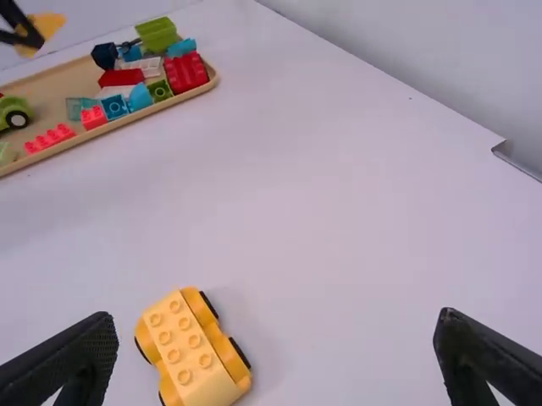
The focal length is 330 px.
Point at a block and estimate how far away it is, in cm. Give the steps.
Location: (127, 76)
Opposite edges: (98, 79), (143, 75)
Size in the image = √((143 − 98)² + (79 − 75)²) = 45 px
True size ≈ 7.2 cm
Depth = focal length × true size ÷ size in the image = 330 × 7.2 ÷ 45 = 52.8 cm
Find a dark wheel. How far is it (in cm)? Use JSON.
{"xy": [18, 120], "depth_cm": 49.4}
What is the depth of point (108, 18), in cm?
70.7
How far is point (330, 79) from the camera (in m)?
0.49
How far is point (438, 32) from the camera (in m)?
0.41
